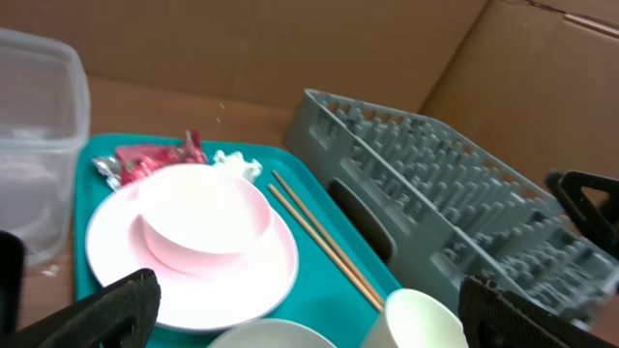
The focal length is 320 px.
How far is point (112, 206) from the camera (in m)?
0.283
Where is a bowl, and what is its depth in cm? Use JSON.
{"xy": [205, 209], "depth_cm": 32.9}
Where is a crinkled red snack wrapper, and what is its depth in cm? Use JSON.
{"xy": [142, 159], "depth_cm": 34.0}
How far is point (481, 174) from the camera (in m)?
0.698
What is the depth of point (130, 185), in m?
0.311
